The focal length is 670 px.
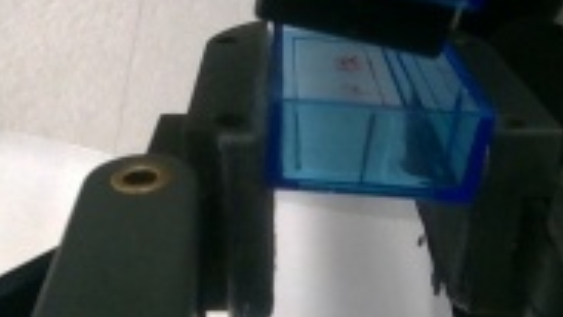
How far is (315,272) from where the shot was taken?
0.671ft

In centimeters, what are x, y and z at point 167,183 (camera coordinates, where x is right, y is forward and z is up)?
(-1.3, 8.0, -0.3)

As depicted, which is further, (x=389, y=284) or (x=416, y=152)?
(x=389, y=284)

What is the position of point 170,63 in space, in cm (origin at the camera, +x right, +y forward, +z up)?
(-3.9, 23.9, 3.4)

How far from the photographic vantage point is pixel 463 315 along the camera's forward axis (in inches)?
8.42

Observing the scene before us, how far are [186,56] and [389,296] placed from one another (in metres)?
0.110

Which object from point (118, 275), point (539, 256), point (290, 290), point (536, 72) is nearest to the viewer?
point (118, 275)

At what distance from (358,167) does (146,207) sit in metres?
0.030

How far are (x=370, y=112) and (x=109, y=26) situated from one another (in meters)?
0.175

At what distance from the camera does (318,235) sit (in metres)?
0.212

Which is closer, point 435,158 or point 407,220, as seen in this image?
point 435,158

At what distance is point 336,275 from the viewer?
0.675 feet

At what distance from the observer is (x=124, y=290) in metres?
0.063

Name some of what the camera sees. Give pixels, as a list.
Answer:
- clear blue plastic cap [379,127]

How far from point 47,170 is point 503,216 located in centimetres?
15.1

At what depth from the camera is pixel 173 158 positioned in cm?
8.5

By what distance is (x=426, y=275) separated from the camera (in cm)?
21.3

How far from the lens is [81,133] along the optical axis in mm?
213
